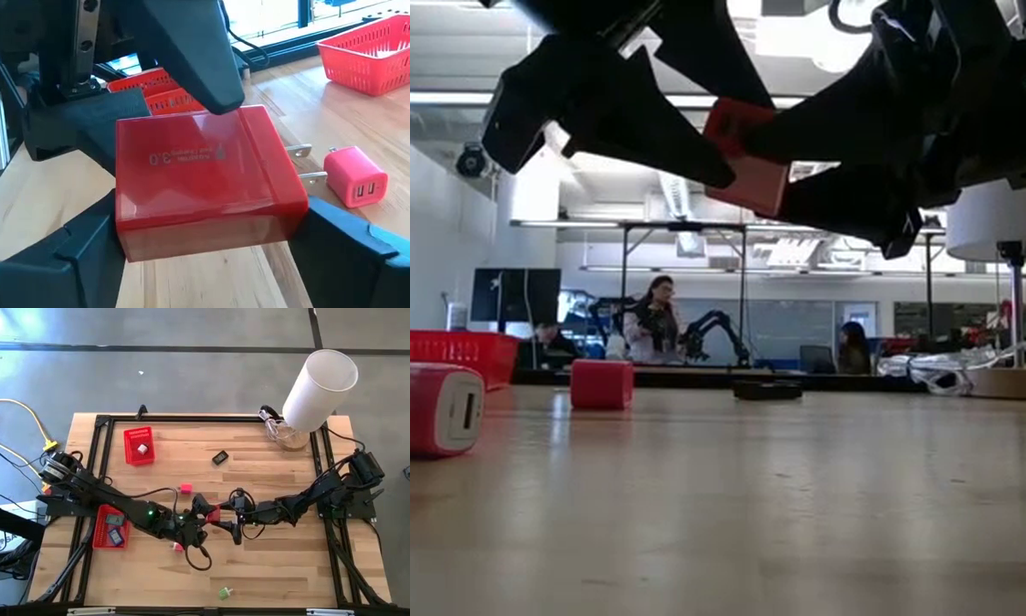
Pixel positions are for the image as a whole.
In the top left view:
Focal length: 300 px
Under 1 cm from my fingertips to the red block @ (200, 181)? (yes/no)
no

